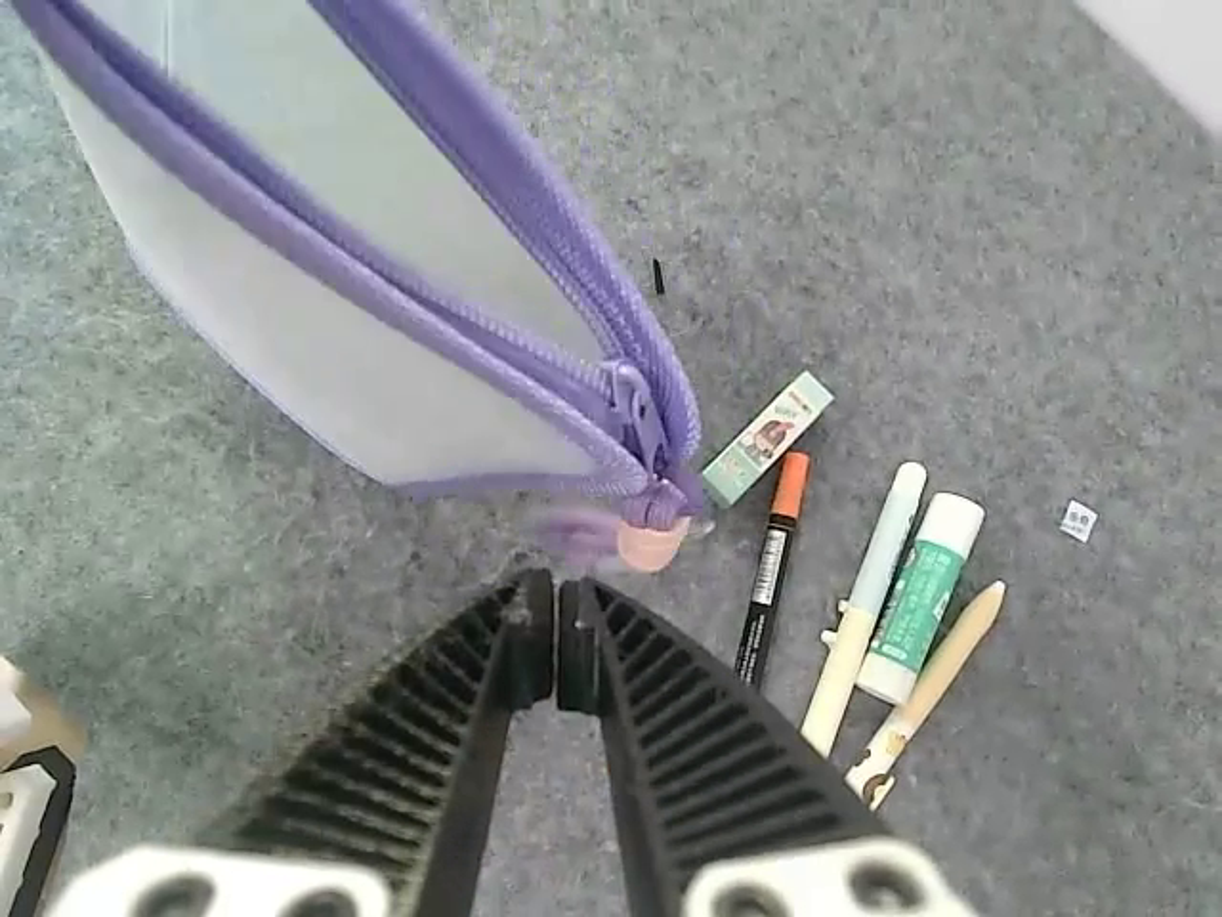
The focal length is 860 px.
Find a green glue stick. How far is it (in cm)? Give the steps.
Position in the image: (921, 593)
Opposite edges: (878, 699), (960, 497)
Size in the image = sqrt((960 - 878)^2 + (699 - 497)^2) = 218 px
True size: about 8.3 cm
Distance = focal length * true size / size in the image = 860 * 8.3 / 218 = 32.7 cm
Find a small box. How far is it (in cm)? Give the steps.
Position in the image: (770, 436)
Opposite edges: (712, 493), (821, 384)
Size in the image = sqrt((821 - 712)^2 + (493 - 384)^2) = 154 px
True size: about 6.3 cm
Distance = focal length * true size / size in the image = 860 * 6.3 / 154 = 35.2 cm
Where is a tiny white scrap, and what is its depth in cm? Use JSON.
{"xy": [1079, 518], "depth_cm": 35.0}
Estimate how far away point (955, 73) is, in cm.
38.2
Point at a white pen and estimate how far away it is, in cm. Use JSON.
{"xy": [867, 604], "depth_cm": 32.7}
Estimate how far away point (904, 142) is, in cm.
37.3
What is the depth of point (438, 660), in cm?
11.1
